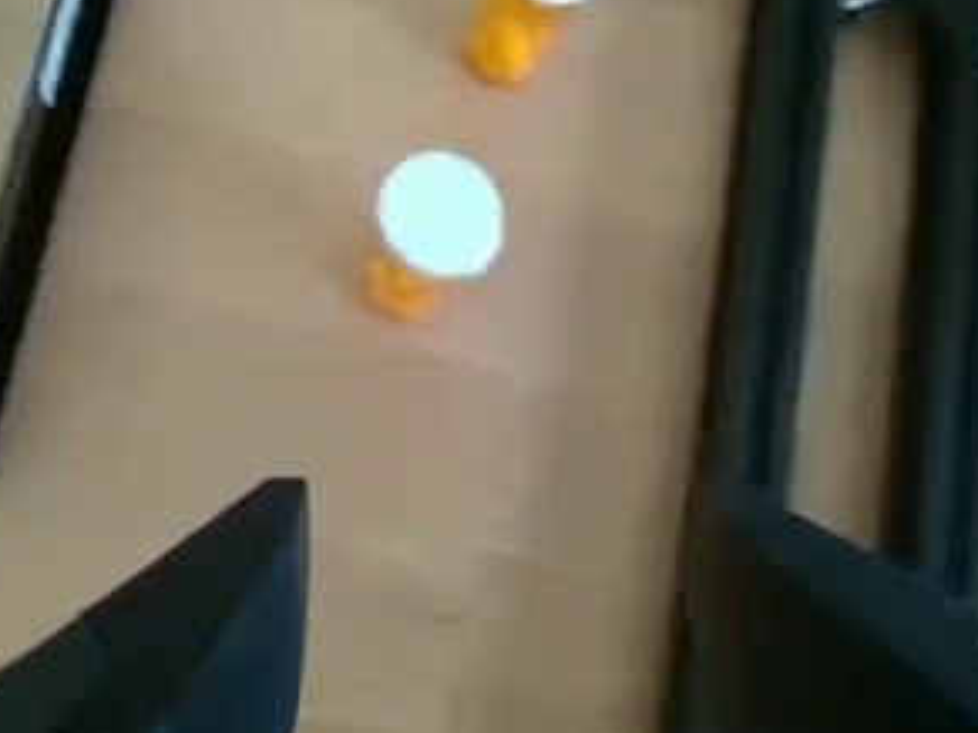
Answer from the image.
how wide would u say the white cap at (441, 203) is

2.7 centimetres

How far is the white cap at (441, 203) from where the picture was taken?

23.4 centimetres

